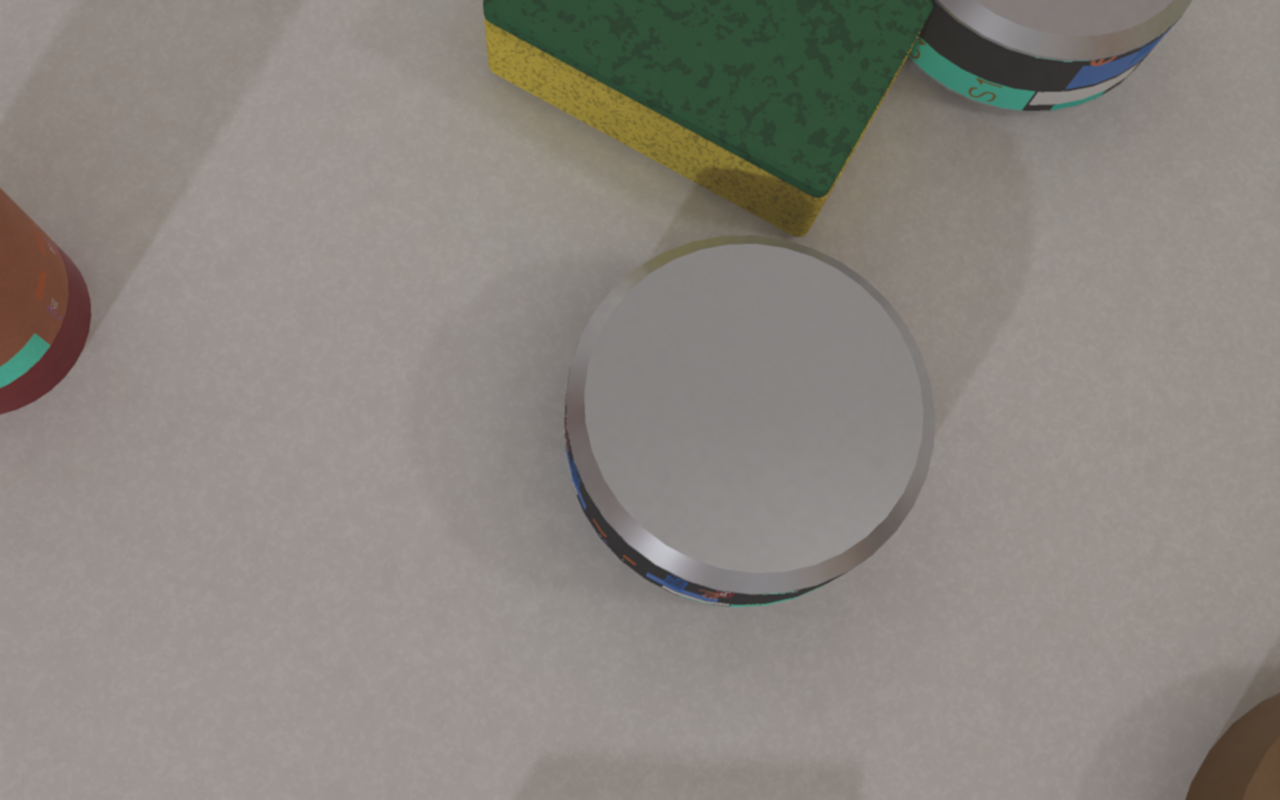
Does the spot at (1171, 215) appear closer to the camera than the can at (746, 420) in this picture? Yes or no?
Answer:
no
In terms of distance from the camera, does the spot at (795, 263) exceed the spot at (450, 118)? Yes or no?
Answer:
no
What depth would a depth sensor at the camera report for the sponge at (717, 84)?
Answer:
about 293 mm
